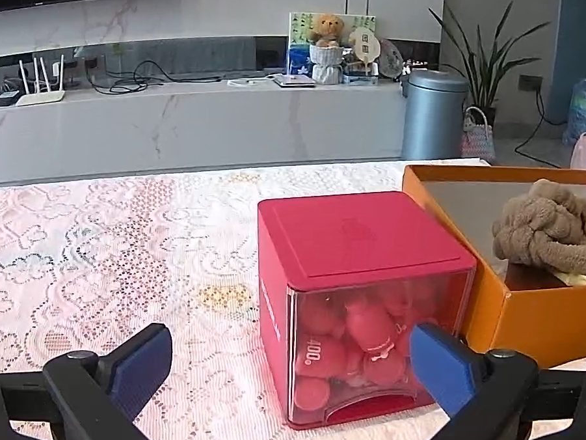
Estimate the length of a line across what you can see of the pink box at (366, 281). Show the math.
True size ~ 15.9 cm
Opposite edges: (361, 194), (375, 415)
Size in the image = sqrt((375 - 361)**2 + (415 - 194)**2) = 221 px
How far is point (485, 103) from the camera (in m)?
2.08
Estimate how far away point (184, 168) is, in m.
1.86
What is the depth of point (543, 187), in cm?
33.4
